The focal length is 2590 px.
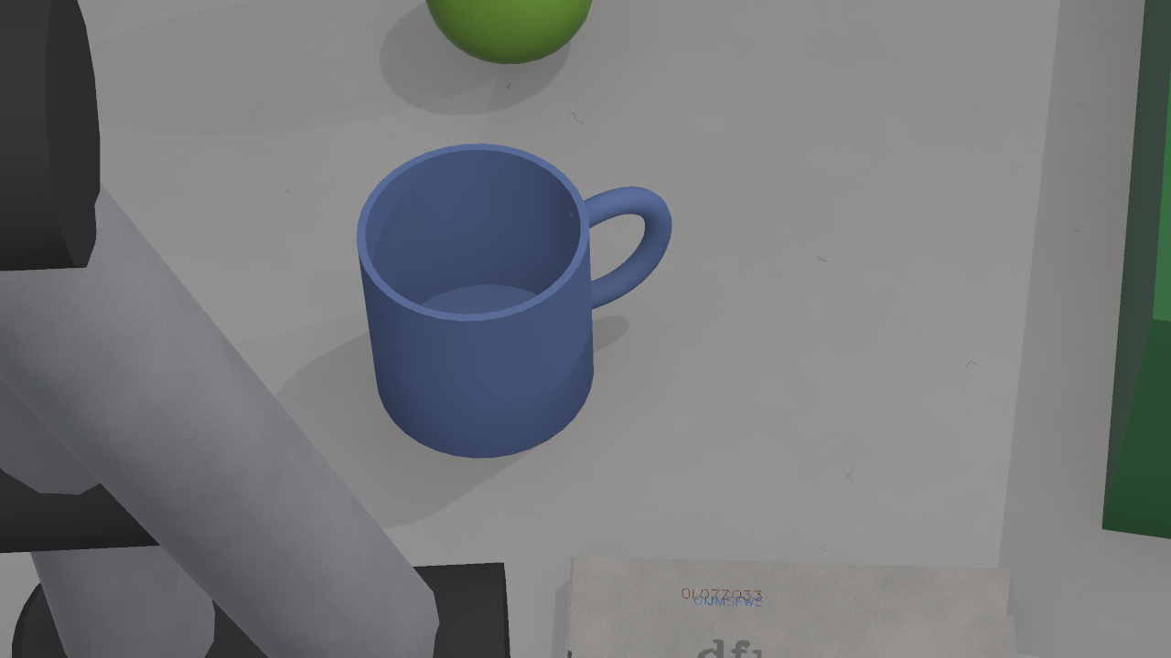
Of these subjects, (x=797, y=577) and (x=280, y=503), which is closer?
(x=280, y=503)

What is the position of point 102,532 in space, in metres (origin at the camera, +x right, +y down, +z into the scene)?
(-0.140, 0.059, 0.754)

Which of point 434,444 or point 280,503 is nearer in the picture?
point 280,503

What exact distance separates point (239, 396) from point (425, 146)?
14.75 inches

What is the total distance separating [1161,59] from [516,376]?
0.261 m

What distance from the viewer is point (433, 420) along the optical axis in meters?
0.929

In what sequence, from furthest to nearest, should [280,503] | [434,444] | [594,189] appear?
1. [594,189]
2. [434,444]
3. [280,503]

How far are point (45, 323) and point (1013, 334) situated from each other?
460 millimetres

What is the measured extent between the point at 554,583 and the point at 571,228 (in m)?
0.127

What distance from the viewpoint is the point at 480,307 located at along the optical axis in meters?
0.979

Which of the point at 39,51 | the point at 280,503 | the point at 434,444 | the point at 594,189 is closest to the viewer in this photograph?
the point at 39,51

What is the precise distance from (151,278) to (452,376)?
0.910 feet

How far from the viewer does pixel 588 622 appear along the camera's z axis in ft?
2.891

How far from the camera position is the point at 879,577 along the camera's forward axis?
890 mm

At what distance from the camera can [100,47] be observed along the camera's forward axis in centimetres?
107.4

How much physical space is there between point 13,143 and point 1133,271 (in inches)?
19.49

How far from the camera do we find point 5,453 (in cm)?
71.9

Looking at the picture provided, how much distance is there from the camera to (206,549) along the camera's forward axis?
697 millimetres

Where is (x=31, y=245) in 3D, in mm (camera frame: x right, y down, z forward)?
(-123, -19, 573)

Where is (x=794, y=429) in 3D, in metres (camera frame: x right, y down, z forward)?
(0.076, 0.037, 0.946)

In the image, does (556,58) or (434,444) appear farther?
(556,58)

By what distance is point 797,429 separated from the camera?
0.946m

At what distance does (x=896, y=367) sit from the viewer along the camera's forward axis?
96.3 centimetres
